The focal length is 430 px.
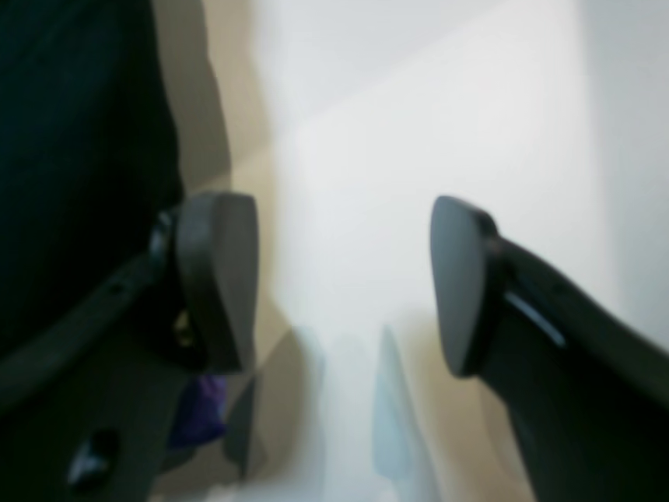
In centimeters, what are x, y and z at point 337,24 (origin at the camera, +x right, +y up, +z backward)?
(0.1, 9.8, -18.5)

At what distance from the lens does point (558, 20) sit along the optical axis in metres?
0.172

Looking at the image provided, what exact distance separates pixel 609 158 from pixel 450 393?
0.348 feet

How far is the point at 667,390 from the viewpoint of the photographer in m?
0.051

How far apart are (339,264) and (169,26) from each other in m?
0.136

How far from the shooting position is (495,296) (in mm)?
79

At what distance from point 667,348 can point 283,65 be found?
7.16 inches

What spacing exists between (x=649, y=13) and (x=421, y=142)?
10.6cm

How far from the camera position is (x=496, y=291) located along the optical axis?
7.9cm

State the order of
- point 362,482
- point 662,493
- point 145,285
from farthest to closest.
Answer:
point 362,482 > point 145,285 > point 662,493

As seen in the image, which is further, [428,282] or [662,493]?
[428,282]

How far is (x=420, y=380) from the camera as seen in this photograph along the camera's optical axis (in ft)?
0.498

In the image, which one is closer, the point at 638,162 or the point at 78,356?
the point at 78,356

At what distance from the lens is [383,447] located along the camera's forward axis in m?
0.149

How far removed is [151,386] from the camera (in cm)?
8.1

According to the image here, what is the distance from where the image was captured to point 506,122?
0.166m

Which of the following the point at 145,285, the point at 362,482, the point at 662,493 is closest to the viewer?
the point at 662,493

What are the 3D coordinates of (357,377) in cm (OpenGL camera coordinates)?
(0.8, -4.6, -15.5)

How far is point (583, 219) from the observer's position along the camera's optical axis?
15.5 centimetres

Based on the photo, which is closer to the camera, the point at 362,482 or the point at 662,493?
the point at 662,493

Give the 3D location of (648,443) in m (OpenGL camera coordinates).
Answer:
(0.039, -0.024, -0.051)

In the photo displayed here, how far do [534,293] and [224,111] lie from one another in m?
0.153

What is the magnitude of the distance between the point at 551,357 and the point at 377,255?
98mm
